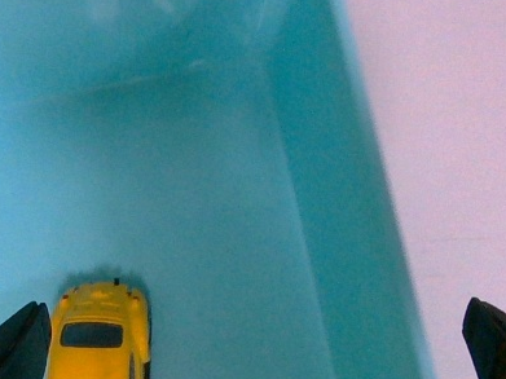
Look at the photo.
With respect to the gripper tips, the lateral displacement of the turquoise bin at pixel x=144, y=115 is 1.5 inches left.
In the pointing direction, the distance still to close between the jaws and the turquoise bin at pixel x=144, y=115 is 6.6 inches.
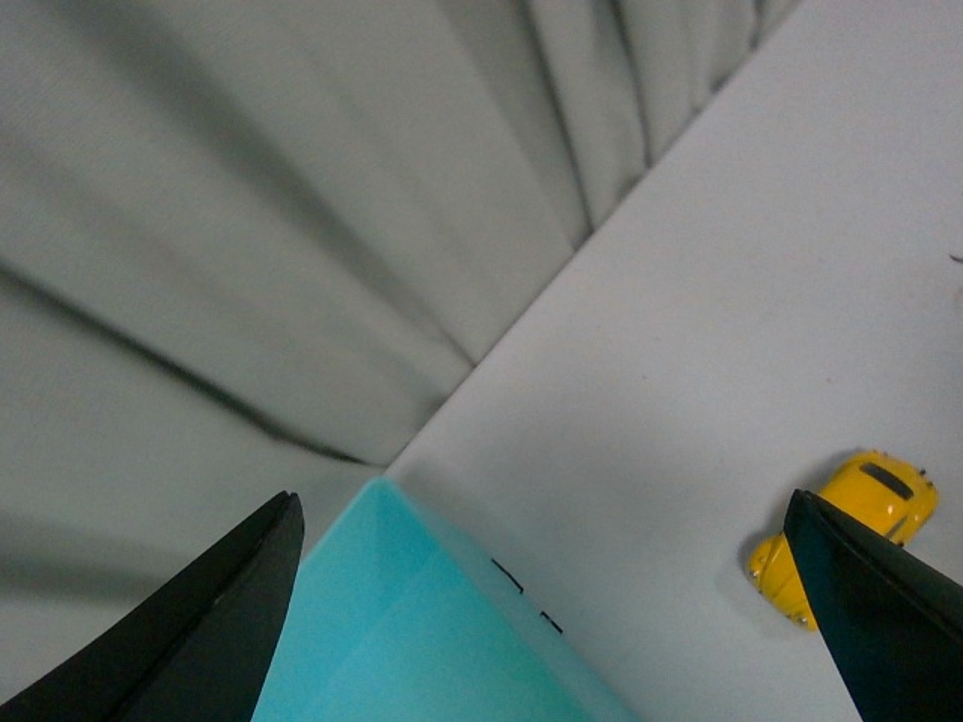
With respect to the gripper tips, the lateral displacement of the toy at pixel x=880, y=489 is 7.5 inches right.
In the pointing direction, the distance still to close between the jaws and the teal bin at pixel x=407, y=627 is 7.8 inches.
